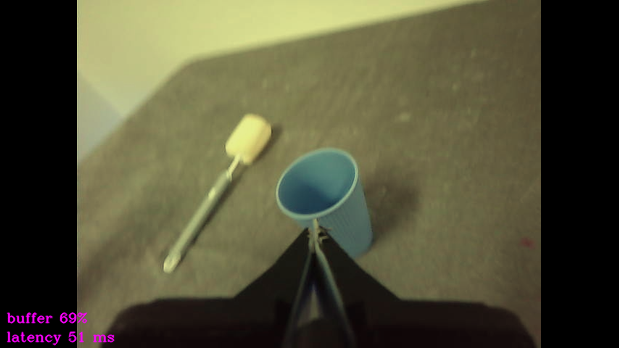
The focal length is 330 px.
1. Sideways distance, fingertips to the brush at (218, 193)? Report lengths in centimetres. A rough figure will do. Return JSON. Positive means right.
{"right_cm": -15}
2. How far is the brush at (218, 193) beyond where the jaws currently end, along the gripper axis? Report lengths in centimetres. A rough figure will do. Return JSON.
{"estimate_cm": 35}
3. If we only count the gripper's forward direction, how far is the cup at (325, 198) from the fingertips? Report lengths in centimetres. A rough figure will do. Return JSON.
{"estimate_cm": 22}
